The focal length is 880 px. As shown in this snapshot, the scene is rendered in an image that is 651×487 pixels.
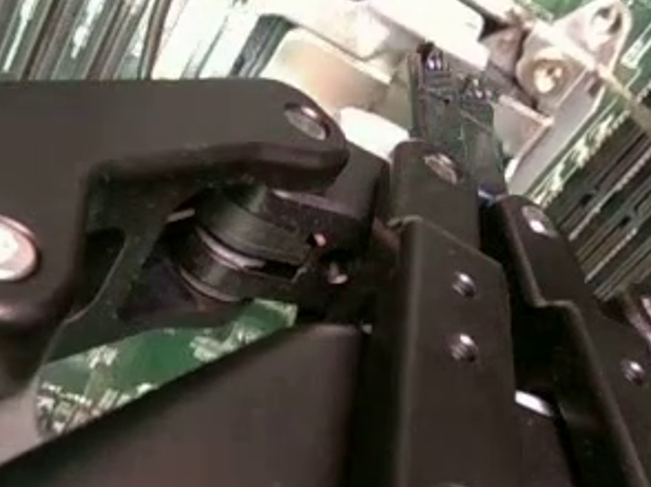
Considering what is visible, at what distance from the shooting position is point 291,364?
0.085 meters

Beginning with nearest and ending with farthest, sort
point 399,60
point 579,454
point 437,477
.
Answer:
point 437,477
point 579,454
point 399,60

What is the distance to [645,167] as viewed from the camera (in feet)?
0.572

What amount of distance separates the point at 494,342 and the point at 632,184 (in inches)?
3.80

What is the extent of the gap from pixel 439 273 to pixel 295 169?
0.086 ft

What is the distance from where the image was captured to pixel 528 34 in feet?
0.515

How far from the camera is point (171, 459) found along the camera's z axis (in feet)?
0.227

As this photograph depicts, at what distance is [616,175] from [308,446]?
0.119 metres

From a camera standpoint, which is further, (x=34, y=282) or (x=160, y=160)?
(x=160, y=160)

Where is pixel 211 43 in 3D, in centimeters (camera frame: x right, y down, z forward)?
(-2.1, -3.6, 16.4)

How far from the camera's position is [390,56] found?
0.158 m

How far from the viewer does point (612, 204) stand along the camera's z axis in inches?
7.06

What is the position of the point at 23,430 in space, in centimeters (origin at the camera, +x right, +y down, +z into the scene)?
(-2.6, 1.6, 7.6)

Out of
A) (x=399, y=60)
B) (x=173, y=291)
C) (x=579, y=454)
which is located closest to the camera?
(x=579, y=454)

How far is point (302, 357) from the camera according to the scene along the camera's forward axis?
8.7 cm

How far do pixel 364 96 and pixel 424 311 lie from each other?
0.257ft

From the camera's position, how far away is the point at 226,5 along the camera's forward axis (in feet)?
0.524

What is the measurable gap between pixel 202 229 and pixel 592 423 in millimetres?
56

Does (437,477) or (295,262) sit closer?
(437,477)

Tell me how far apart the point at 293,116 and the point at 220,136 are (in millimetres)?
17

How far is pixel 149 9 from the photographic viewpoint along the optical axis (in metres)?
0.161

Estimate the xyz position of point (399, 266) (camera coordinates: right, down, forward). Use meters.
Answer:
(0.009, 0.003, 0.100)

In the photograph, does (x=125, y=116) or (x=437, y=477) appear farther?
(x=125, y=116)
